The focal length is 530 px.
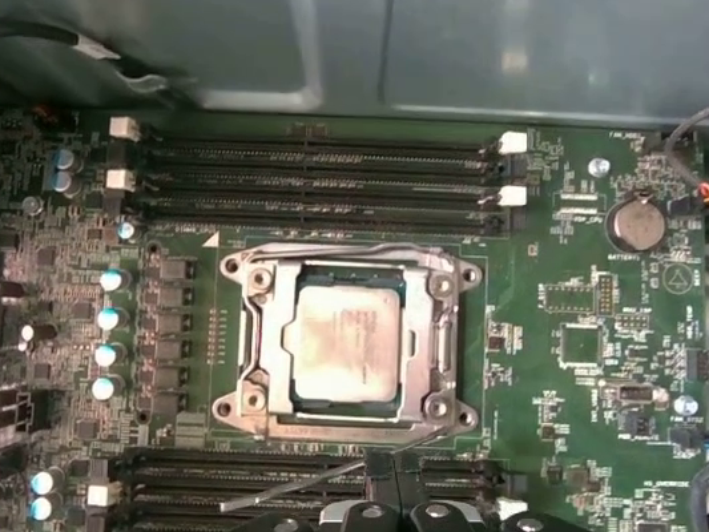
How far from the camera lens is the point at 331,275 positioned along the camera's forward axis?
207 millimetres

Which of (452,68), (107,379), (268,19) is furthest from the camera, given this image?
(107,379)

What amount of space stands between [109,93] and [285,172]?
7.5cm

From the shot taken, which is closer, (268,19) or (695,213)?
(268,19)

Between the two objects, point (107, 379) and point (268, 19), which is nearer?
point (268, 19)

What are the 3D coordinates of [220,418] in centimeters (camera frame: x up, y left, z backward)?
(-5.9, 5.2, -20.3)

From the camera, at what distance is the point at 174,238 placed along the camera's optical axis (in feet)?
0.69

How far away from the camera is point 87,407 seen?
0.671 feet

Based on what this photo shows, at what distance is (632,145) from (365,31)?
0.418 feet

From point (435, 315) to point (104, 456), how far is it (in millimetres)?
137

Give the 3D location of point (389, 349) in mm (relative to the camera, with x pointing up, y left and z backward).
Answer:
(-31, -13, -199)

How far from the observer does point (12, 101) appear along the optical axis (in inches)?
8.25

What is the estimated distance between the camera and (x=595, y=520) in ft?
0.66

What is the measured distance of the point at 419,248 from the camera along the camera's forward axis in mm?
206

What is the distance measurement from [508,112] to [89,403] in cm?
20.0

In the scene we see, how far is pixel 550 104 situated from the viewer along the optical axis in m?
0.20

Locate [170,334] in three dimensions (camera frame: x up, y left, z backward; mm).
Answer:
(-26, 70, -203)

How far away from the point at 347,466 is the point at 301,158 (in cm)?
12.1

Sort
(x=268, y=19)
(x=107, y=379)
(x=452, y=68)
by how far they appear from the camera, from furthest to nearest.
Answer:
(x=107, y=379) → (x=452, y=68) → (x=268, y=19)

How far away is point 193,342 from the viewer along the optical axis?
207 millimetres

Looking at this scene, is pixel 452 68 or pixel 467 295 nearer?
pixel 452 68

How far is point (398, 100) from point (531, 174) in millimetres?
62

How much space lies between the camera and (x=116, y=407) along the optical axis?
20.5 cm
